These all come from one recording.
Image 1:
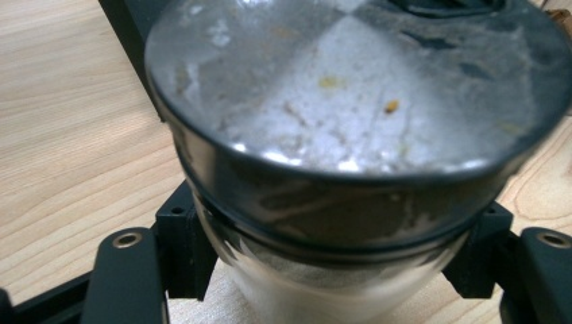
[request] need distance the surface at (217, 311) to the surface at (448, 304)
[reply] 4.1 in
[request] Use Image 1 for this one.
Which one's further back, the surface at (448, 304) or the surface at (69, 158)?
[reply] the surface at (69, 158)
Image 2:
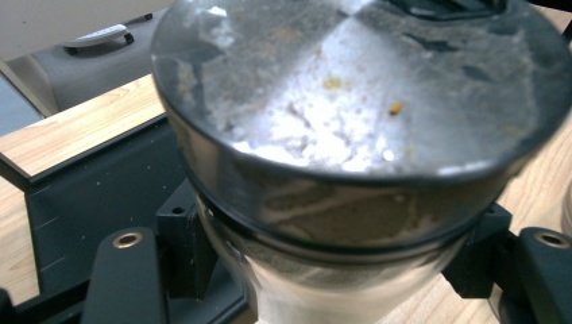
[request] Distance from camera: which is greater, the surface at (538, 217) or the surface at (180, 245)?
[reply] the surface at (538, 217)
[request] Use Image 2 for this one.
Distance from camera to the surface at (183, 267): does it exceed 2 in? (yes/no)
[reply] yes
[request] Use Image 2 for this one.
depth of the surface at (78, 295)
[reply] 2.5 in
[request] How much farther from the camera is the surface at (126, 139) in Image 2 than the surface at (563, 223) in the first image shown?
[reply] 4.2 in
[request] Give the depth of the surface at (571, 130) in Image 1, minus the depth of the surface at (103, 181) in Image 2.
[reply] -1.6 in
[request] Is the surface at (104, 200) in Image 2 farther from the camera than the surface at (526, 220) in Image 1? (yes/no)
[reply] yes
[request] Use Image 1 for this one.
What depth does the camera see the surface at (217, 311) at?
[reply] 5.2 in
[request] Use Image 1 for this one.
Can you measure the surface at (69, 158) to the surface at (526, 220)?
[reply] 10.6 in
